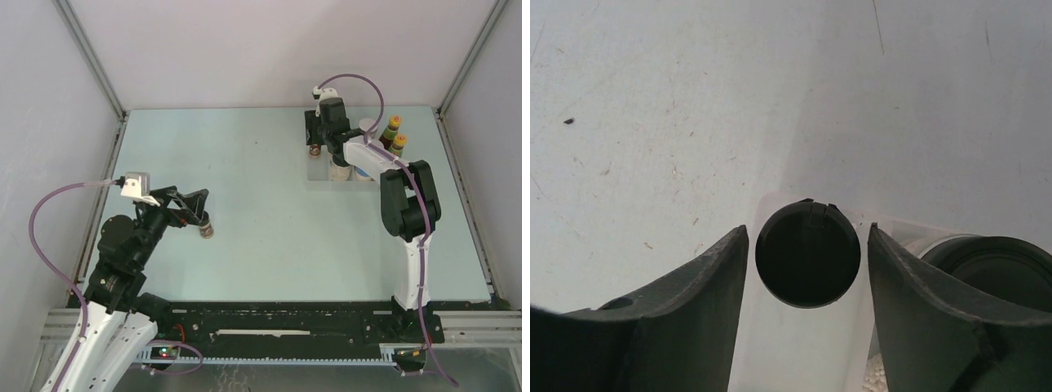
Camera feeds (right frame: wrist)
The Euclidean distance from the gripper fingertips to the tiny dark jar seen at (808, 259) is 0.7 inches.
